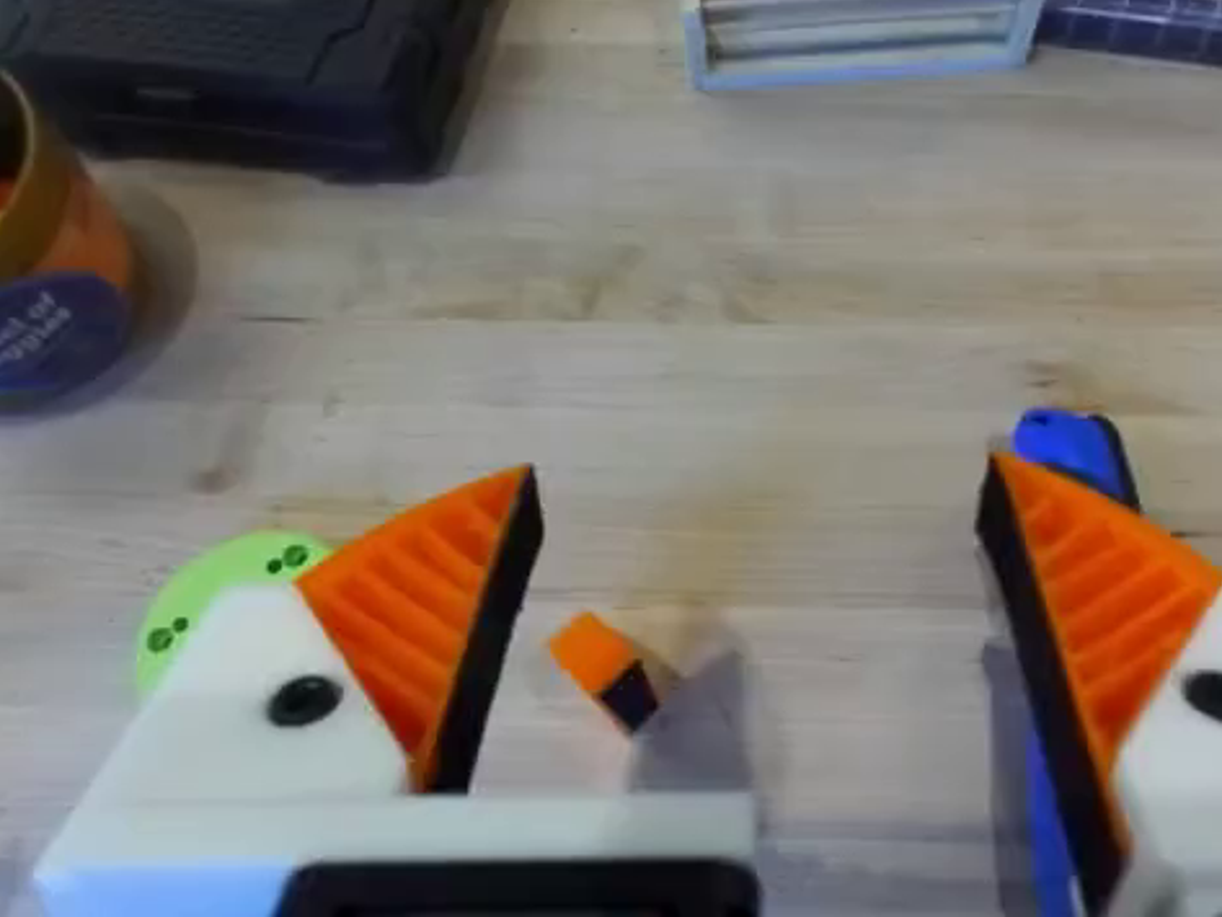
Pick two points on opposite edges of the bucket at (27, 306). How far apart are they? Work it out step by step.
Actual size ≈ 13.5 cm
Opposite edges: (24, 94), (24, 406)
Size in pixels = 406 - 94 = 312 px
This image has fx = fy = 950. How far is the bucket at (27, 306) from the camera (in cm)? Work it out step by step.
Depth = focal length · actual size / size in pixels = 950 · 13.5 / 312 = 41.1 cm
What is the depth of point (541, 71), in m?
0.52
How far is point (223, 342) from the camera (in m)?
0.45
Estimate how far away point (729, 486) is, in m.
0.42
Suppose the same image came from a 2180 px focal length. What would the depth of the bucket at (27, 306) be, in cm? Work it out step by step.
Depth = focal length · actual size / size in pixels = 2180 · 13.5 / 312 = 94.3 cm
